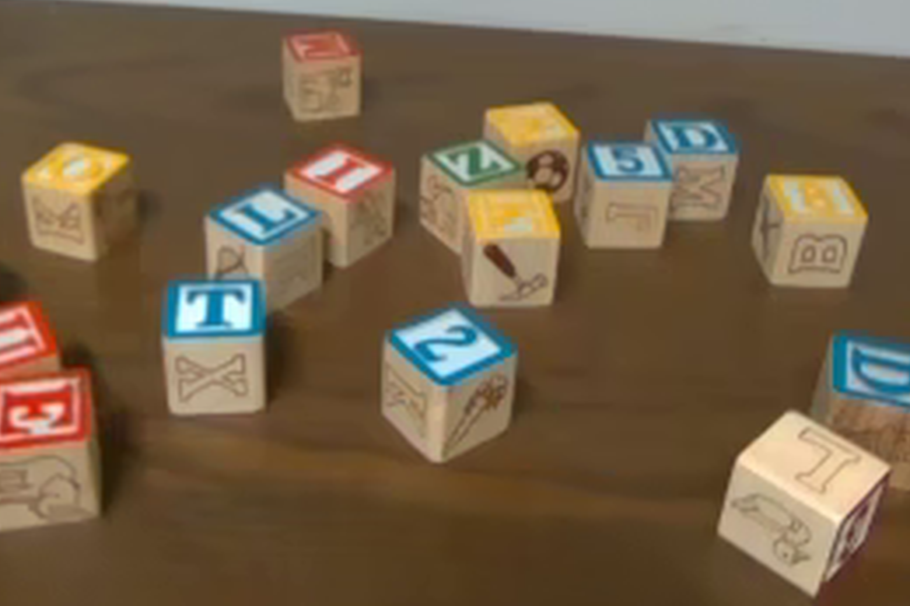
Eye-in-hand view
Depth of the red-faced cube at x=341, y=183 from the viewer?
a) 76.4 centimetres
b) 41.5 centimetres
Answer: b)
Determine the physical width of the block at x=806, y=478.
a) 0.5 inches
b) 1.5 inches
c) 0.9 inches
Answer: b)
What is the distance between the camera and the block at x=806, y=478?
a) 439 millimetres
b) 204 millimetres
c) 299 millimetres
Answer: c)
